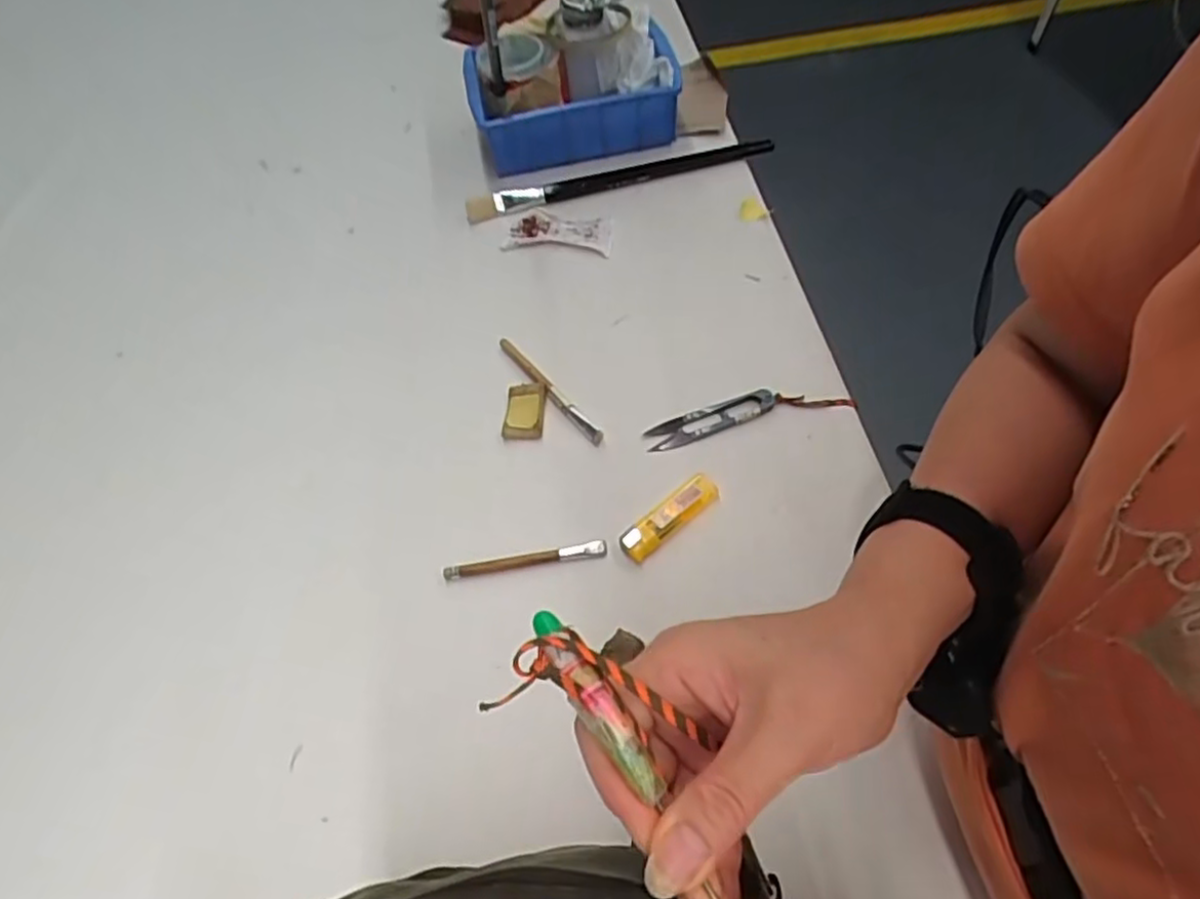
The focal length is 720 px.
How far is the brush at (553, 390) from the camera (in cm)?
56.7
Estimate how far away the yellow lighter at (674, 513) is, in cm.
50.4
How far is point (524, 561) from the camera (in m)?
0.490
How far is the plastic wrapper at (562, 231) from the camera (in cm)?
65.6
